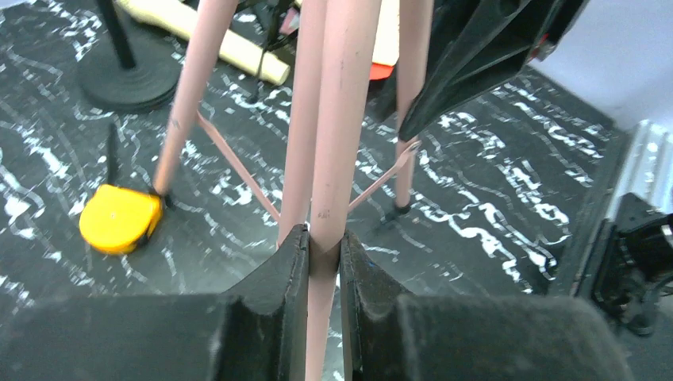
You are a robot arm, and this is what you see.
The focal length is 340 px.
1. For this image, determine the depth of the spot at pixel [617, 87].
22.1 inches
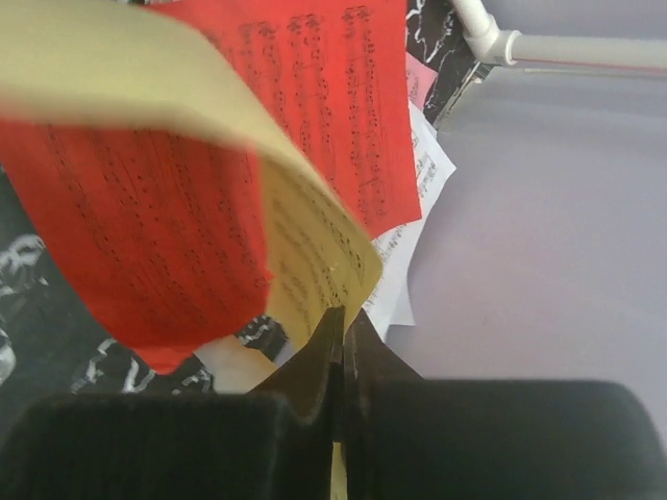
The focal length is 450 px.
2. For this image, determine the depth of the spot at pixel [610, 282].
14.0 inches
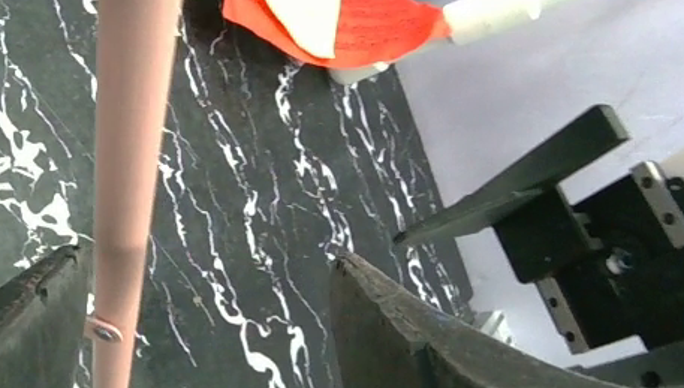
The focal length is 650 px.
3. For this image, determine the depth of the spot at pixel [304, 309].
18.8 inches
